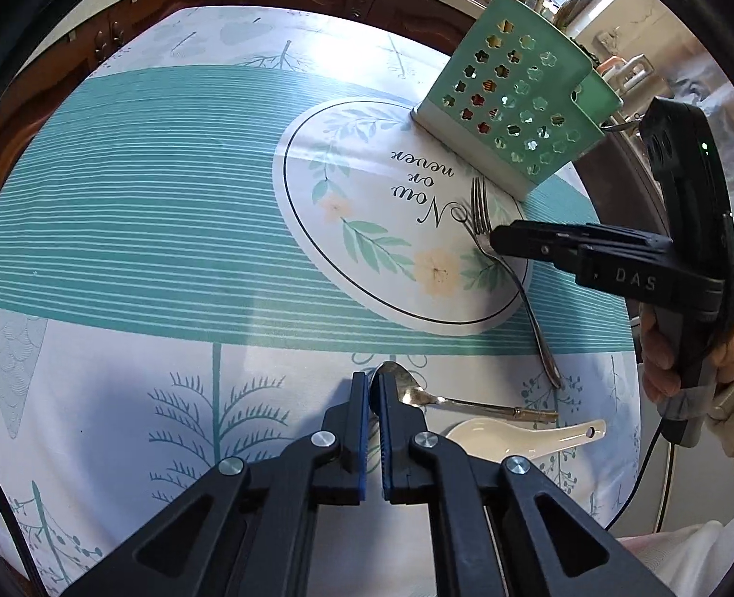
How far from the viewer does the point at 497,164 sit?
0.208 m

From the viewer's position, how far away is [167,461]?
8.5 cm

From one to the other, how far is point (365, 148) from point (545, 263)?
0.170 m

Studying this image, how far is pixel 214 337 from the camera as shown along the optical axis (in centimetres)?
11.0

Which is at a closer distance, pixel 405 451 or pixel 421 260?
pixel 405 451

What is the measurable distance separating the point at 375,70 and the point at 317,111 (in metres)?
0.121

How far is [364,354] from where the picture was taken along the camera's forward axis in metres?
0.132

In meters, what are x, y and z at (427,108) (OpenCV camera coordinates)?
(0.050, -0.156, 0.201)

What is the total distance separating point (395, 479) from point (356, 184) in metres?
0.152

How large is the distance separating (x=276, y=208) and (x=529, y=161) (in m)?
0.196

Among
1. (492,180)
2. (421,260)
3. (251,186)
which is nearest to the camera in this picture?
(251,186)

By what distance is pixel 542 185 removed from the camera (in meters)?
0.267

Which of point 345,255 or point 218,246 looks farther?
point 345,255

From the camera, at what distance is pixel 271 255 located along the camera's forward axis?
13.2cm

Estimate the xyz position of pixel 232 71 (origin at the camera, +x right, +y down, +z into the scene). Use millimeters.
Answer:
(-111, -189, 169)

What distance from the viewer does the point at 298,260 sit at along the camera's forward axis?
13.6 centimetres

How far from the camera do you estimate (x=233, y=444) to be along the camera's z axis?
0.099 m

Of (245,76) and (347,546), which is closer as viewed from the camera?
(347,546)

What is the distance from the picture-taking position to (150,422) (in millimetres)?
88

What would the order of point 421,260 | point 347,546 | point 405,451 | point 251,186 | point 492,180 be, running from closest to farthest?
point 405,451 → point 347,546 → point 251,186 → point 421,260 → point 492,180

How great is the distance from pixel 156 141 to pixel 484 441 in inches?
10.29

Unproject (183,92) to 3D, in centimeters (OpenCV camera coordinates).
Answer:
(-13.8, -15.6, 14.7)

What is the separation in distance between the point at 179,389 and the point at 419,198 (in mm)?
171
